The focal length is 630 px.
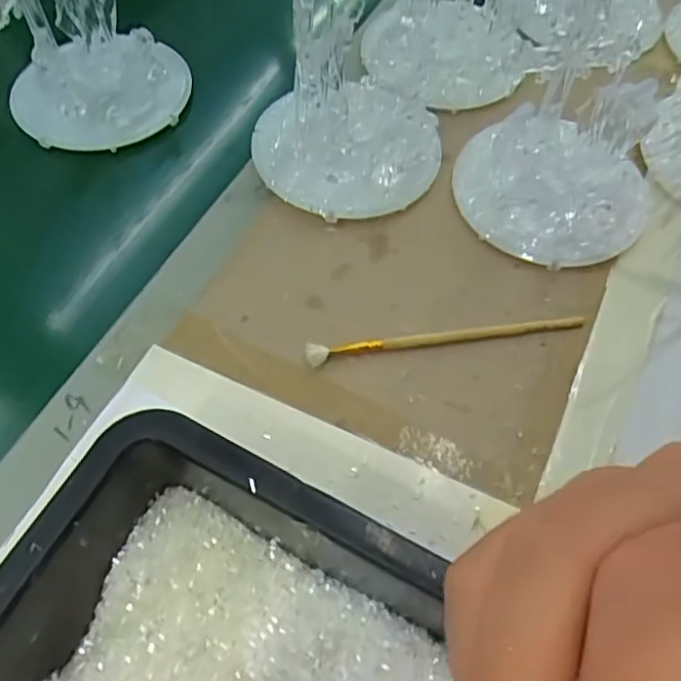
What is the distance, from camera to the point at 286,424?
0.346 meters

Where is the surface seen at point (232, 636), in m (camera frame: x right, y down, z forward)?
(-0.046, 0.125, 0.270)

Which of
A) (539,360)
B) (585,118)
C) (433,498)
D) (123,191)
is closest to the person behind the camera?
(433,498)

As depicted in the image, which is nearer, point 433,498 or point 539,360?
point 433,498

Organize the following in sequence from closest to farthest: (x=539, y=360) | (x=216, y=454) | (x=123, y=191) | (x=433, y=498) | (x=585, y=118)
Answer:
(x=216, y=454) < (x=433, y=498) < (x=539, y=360) < (x=585, y=118) < (x=123, y=191)

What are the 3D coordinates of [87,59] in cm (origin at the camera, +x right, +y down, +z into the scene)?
(-19.3, -21.4, 48.2)

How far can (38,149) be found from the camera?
1.518 ft

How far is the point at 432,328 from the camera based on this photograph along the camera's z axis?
36.8cm

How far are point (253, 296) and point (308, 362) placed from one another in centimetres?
5.9

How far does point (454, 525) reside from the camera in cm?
31.6

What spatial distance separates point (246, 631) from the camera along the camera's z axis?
27.0 cm

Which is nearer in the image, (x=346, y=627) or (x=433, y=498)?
(x=346, y=627)

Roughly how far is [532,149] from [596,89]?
0.190 feet

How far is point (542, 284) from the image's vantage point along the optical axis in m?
0.387

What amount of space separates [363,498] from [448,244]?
17.6cm

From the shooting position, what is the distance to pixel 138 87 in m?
0.465

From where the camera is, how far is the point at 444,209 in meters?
0.415

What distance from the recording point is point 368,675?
10.33 inches

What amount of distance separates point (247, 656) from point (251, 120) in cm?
34.7

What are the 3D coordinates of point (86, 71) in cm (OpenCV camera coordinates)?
(-19.3, -20.5, 48.0)

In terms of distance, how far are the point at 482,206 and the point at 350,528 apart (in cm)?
25.3

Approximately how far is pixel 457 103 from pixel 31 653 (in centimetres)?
44.0

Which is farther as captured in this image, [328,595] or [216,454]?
[328,595]
